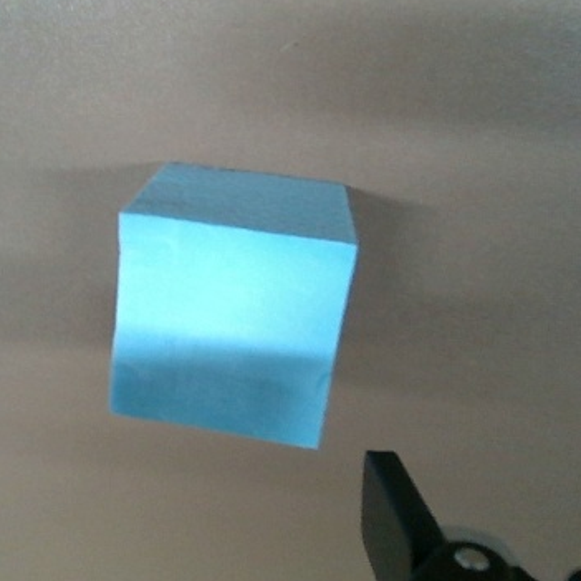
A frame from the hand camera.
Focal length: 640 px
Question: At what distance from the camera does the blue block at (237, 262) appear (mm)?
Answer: It's about 151 mm away.

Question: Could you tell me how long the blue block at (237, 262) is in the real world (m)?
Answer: That's around 0.076 m.

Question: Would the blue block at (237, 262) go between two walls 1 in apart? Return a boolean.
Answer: false

